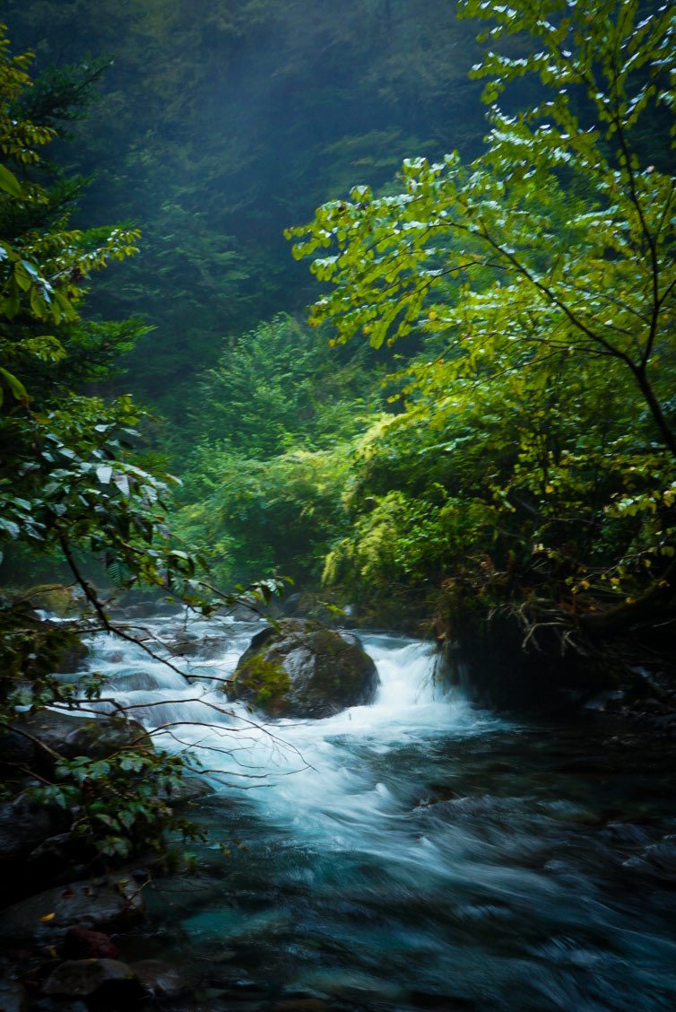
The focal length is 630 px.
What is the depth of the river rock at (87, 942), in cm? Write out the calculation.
Endpoints: (63, 947), (116, 948)
Real size ≈ 21.6 cm
Size in pixels = √((116 - 63)² + (948 - 947)²) = 53 px
Distance from the camera = focal length × real size / size in pixels = 630 × 21.6 / 53 = 256.8 cm
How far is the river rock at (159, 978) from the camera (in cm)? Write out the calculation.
Endpoints: (131, 972), (189, 985)
Real size ≈ 24.1 cm
Size in pixels = √((189 - 131)² + (985 - 972)²) = 59 px
Distance from the camera = focal length × real size / size in pixels = 630 × 24.1 / 59 = 257.3 cm
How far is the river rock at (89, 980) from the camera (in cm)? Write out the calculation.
Endpoints: (42, 989), (136, 978)
Real size ≈ 35.4 cm
Size in pixels = √((136 - 42)² + (989 - 978)²) = 95 px
Distance from the camera = focal length × real size / size in pixels = 630 × 35.4 / 95 = 234.8 cm
